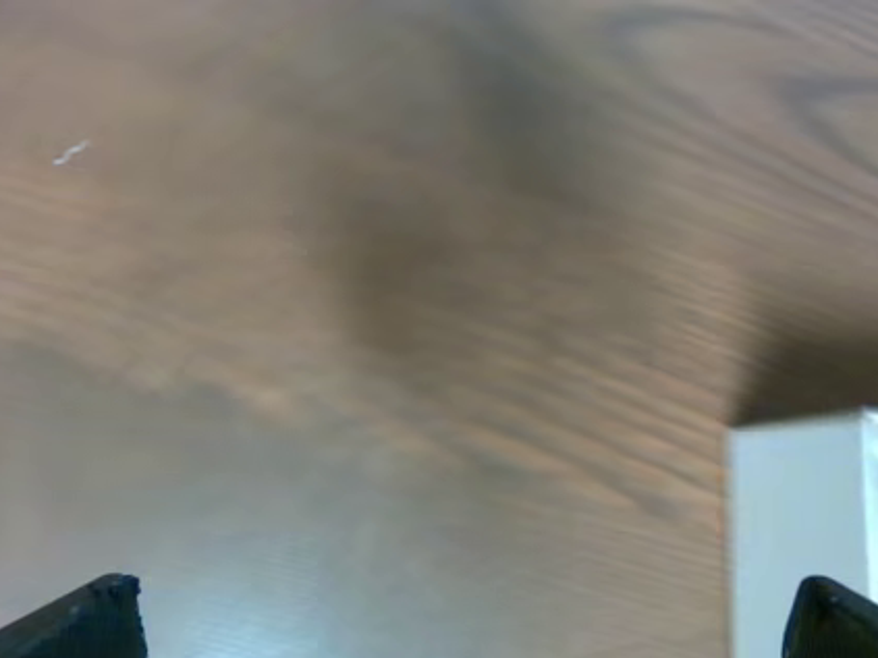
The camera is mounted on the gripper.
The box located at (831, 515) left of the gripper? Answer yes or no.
No.

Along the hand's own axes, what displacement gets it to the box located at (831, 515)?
Right: 5.8 inches / down: 3.6 inches / forward: 5.5 inches.

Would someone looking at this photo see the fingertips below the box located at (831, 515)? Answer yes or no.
Yes.

